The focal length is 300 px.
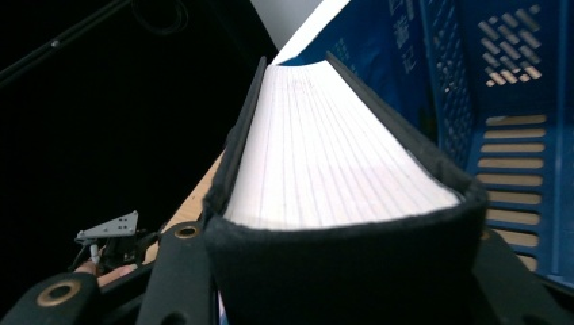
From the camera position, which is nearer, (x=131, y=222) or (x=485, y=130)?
(x=485, y=130)

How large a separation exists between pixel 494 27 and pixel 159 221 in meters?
1.68

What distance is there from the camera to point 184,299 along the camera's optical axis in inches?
2.38

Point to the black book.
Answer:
[330,176]

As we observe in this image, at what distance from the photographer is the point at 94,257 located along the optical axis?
440 millimetres

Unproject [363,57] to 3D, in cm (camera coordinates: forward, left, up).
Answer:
(24.6, -6.5, 8.8)

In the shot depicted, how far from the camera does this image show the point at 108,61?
1.30 m

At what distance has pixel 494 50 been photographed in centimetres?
32.1

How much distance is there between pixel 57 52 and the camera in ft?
3.79

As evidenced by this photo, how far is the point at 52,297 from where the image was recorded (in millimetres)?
62

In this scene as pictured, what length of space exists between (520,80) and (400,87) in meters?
0.16

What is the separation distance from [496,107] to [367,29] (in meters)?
0.24

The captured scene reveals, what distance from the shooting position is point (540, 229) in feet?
0.88

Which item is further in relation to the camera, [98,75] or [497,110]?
[98,75]

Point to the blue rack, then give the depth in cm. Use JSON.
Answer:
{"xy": [501, 102], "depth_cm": 35.9}

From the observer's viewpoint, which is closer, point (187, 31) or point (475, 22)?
point (475, 22)

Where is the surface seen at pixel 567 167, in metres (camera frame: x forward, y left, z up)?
(0.294, -0.283, -0.005)

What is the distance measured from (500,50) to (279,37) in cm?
161.4

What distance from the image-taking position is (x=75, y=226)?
49.71 inches
